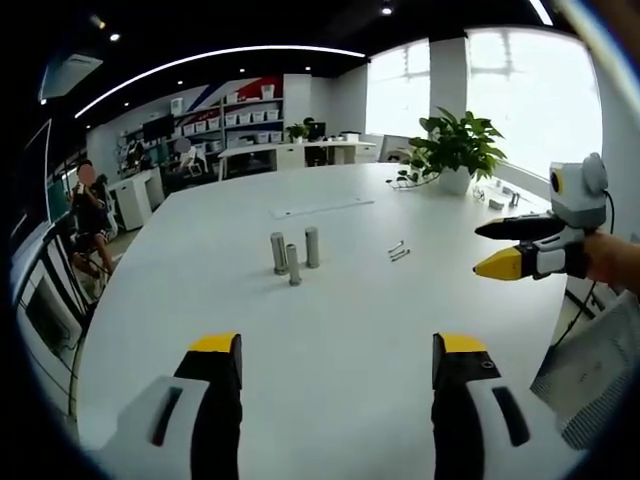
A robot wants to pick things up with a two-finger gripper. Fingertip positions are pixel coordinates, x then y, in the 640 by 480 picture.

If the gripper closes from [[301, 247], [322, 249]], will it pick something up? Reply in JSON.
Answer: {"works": true}

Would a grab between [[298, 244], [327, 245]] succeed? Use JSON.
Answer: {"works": true}

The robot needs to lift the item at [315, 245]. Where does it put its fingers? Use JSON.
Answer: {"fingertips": [[301, 246], [322, 248]]}

